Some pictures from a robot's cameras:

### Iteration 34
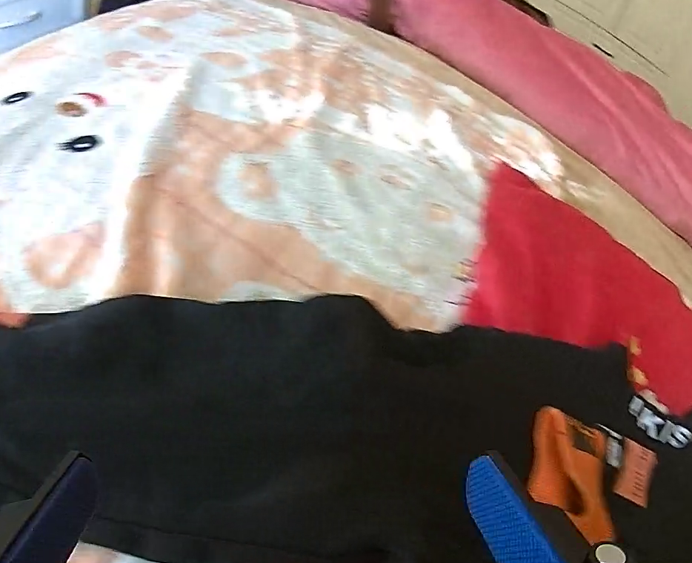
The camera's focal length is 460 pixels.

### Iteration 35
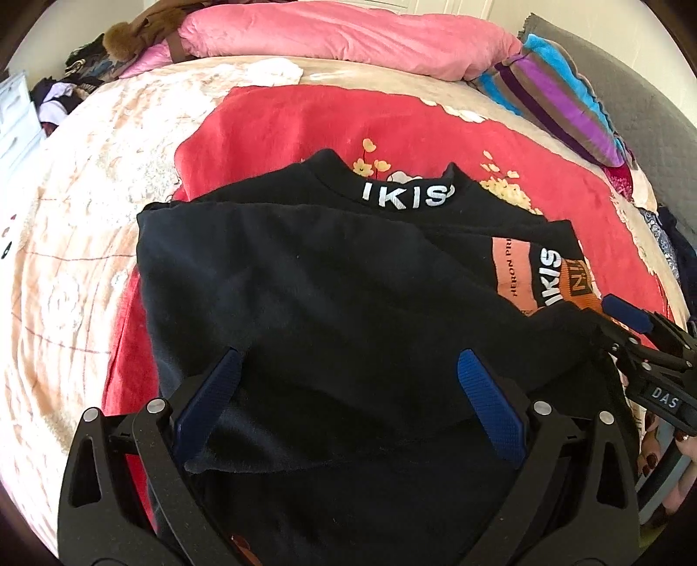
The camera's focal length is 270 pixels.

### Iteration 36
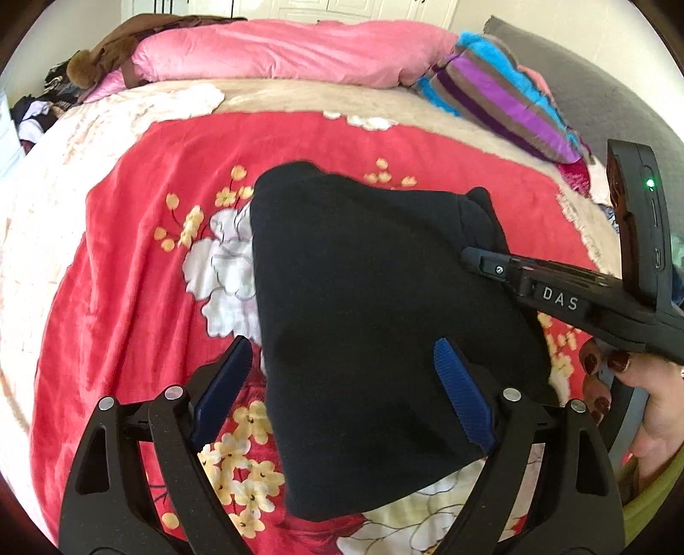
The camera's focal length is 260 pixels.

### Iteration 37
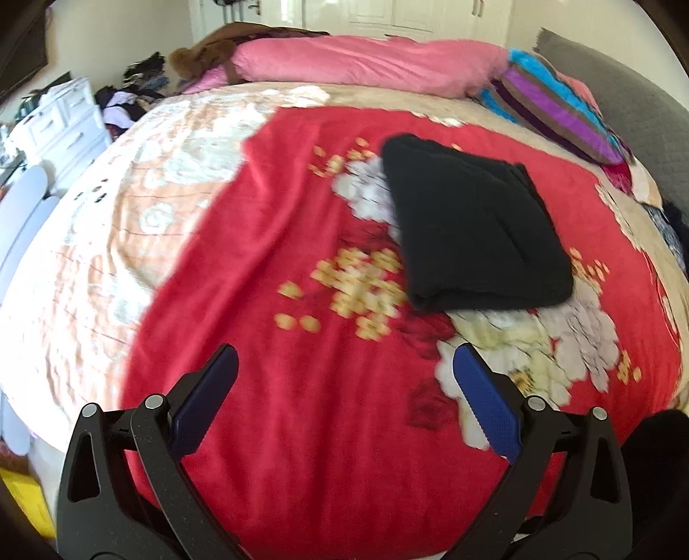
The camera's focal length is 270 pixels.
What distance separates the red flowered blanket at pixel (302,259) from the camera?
25.7 centimetres
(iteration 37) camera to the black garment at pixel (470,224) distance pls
21.7 centimetres
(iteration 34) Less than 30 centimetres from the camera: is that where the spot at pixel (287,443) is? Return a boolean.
true
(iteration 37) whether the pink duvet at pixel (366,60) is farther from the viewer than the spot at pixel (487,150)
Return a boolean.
true
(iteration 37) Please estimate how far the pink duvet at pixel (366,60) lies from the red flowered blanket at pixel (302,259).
73.3 centimetres
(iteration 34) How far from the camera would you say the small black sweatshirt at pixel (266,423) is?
19.6 centimetres
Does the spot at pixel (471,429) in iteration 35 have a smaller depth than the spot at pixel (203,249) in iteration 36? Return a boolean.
true
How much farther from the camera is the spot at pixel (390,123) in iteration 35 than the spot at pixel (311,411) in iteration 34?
8.3 centimetres
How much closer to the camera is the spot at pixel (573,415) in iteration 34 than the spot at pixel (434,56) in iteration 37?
32.5 centimetres
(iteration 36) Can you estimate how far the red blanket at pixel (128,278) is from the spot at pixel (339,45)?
67.2 centimetres
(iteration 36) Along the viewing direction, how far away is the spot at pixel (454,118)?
58.1 centimetres
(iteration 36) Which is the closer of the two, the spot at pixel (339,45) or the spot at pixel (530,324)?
the spot at pixel (530,324)
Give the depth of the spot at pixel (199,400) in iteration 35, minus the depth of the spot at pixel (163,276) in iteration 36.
-11.3 centimetres
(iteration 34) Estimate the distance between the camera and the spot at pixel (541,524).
7.6 centimetres
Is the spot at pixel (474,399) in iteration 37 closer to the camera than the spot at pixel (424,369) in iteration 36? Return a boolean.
true
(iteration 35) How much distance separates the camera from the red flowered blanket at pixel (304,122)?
23.8 centimetres
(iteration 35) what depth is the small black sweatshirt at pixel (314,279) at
13.5 centimetres
